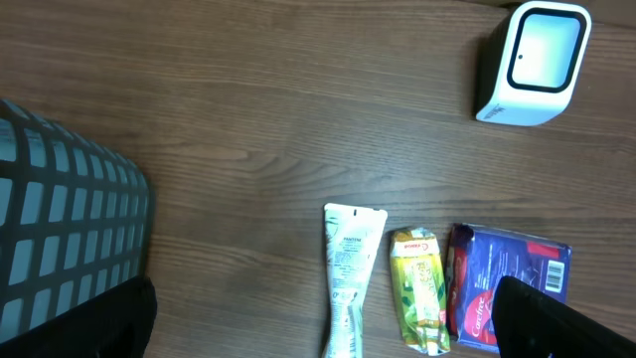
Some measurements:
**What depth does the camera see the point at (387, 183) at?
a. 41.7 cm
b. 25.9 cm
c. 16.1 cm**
a

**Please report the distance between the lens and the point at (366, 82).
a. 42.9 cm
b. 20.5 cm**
a

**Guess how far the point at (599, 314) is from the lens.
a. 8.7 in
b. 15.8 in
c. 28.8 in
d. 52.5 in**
b

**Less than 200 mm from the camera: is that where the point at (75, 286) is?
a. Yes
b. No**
b

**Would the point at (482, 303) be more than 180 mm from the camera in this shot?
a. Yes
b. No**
a

